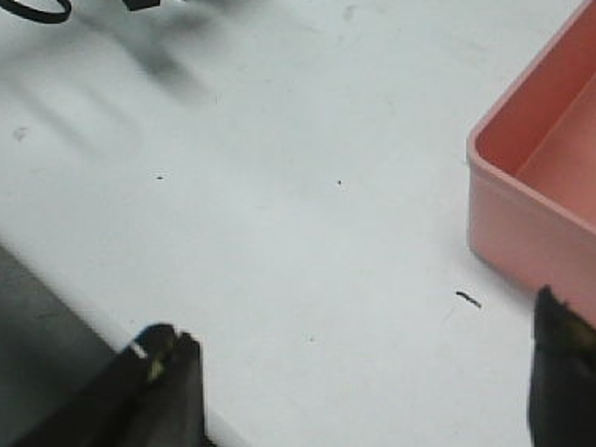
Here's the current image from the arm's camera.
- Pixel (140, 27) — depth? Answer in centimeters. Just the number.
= 52.4
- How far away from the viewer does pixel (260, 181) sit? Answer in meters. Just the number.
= 0.463
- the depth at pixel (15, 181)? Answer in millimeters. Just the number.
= 472
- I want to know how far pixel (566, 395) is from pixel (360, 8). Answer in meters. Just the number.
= 0.456
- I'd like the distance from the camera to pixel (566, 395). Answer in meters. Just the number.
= 0.097
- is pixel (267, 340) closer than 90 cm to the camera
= yes
